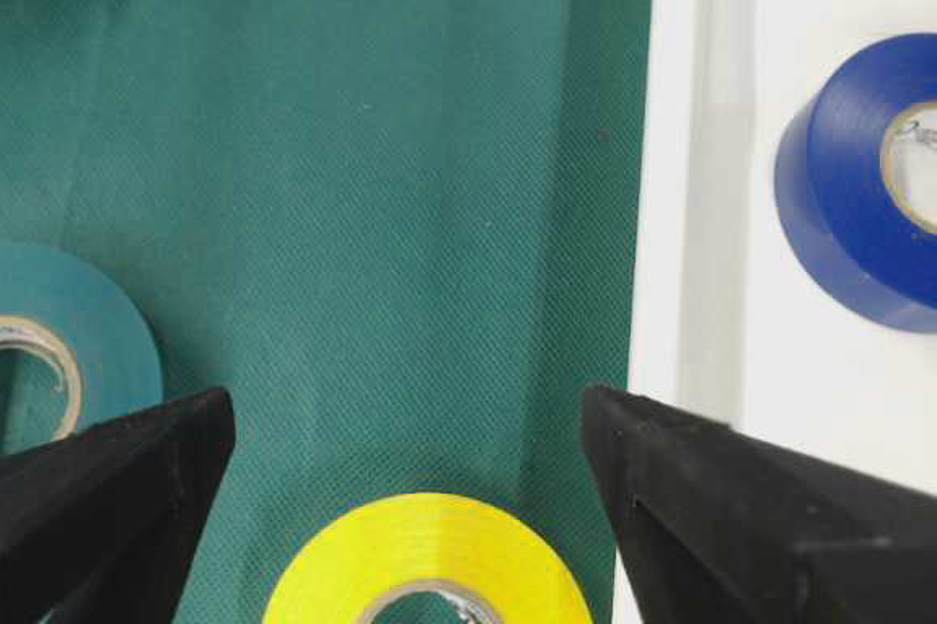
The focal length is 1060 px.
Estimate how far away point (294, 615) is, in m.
0.22
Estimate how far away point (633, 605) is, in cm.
20.8
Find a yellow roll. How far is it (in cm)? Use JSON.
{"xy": [453, 546], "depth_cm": 23.0}
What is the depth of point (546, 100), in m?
0.28
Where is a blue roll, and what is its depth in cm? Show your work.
Position in the image: (869, 256)
Endpoints: (855, 54), (855, 312)
Span in the image = 312 - 54 = 258 px
Actual span ≈ 6.4 cm
Distance = focal length · actual span / span in the image = 1060 · 6.4 / 258 = 26.3 cm
